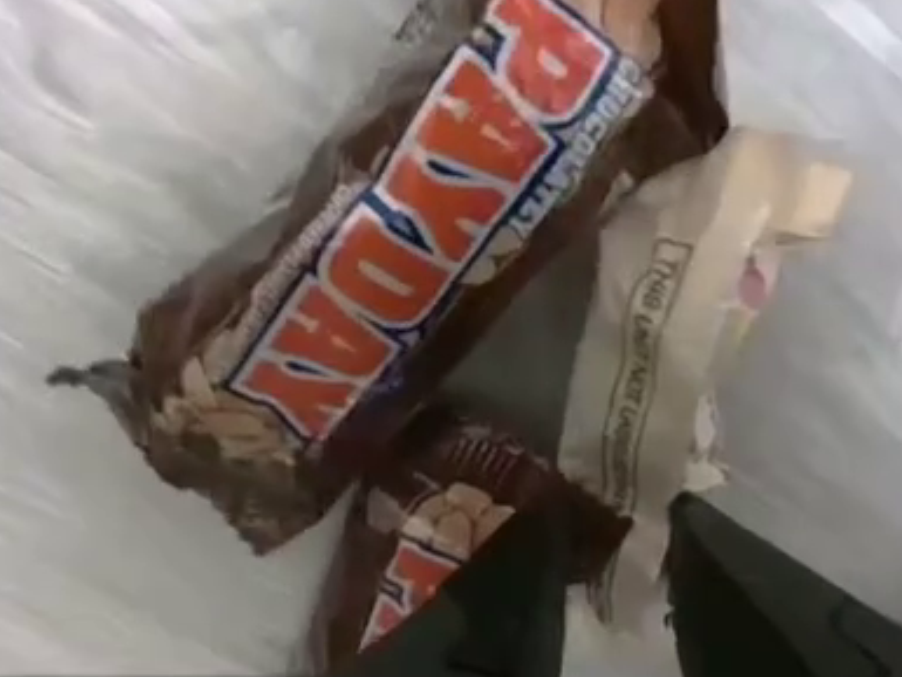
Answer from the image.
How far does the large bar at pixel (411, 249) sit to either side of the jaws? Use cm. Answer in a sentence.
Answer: Compared with the fingertips, the large bar at pixel (411, 249) sits off to the side by 2.5 cm to the left.
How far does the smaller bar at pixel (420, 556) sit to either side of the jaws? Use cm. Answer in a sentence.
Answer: Compared with the fingertips, the smaller bar at pixel (420, 556) sits off to the side by 2.7 cm to the left.
